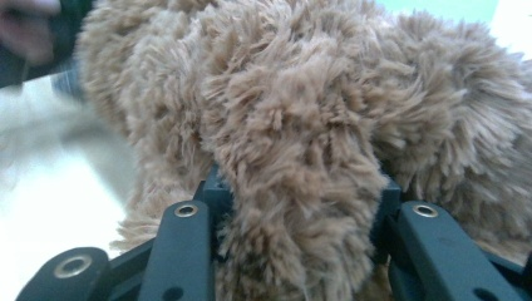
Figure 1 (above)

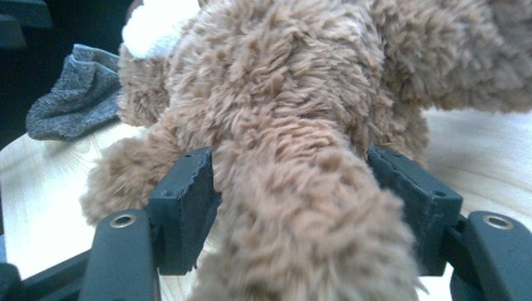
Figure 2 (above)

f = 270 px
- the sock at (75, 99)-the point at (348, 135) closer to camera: point at (348, 135)
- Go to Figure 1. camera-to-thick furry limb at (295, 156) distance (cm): 7
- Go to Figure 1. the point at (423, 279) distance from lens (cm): 6
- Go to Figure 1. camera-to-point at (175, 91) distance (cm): 10
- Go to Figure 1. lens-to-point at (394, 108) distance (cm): 8
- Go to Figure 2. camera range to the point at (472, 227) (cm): 6
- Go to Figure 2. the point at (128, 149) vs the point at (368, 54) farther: point at (128, 149)
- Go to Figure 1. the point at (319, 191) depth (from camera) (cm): 7
